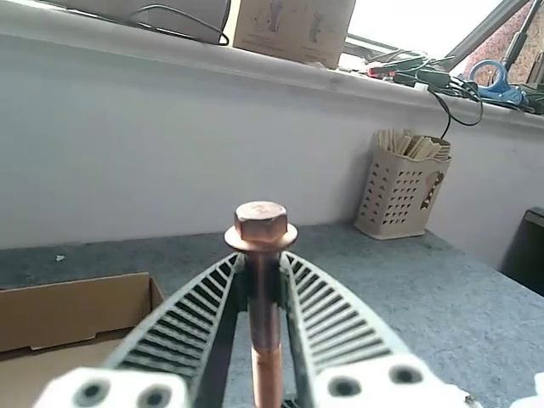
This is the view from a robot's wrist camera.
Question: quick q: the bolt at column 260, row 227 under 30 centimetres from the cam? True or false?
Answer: true

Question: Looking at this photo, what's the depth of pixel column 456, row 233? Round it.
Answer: 94 centimetres

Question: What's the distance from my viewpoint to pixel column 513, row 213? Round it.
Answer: 105 centimetres

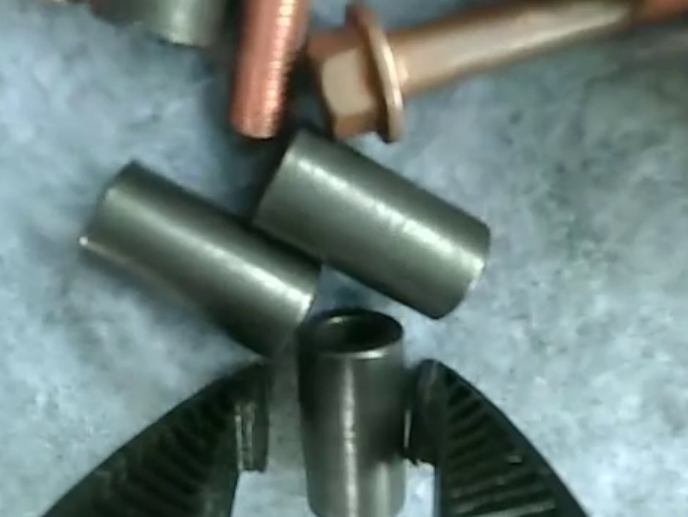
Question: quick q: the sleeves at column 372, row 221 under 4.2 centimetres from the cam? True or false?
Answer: false

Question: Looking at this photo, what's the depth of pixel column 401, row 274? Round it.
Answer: 10 centimetres

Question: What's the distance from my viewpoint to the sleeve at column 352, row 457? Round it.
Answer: 11 centimetres

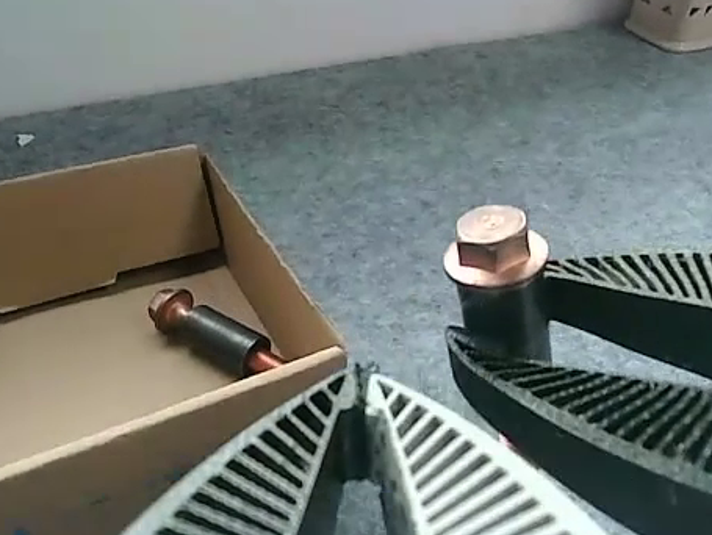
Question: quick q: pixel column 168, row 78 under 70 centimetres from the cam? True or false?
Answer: true

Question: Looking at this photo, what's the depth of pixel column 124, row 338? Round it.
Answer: 31 centimetres

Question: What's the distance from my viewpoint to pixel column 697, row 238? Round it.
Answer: 39 centimetres

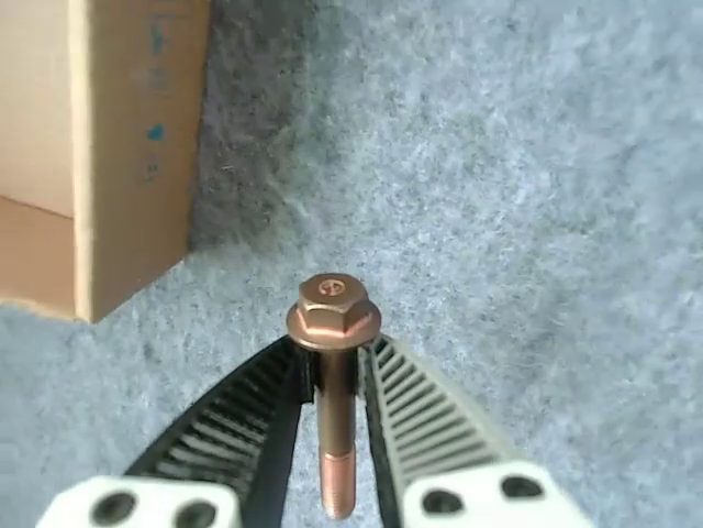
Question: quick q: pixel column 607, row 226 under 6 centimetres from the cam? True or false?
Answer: false

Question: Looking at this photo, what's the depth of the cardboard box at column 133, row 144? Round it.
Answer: 12 centimetres

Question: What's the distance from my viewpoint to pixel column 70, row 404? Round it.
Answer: 22 centimetres

